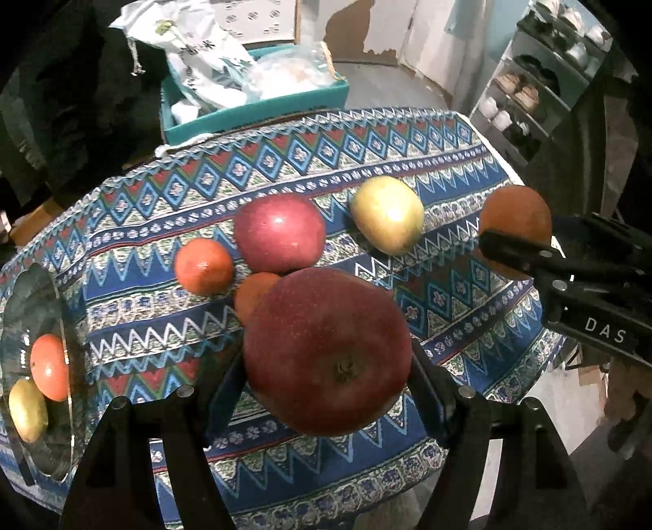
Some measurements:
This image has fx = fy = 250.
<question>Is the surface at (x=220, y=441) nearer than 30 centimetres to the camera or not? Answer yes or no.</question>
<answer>Yes</answer>
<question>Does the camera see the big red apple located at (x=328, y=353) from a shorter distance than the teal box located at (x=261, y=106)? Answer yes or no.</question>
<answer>Yes</answer>
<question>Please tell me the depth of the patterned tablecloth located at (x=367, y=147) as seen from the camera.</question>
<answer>28.9 centimetres</answer>
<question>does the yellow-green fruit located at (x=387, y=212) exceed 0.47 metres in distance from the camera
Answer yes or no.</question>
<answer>No</answer>
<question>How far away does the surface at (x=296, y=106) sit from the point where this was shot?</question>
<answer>37.4 centimetres</answer>
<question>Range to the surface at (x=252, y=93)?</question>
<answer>36.2 centimetres</answer>
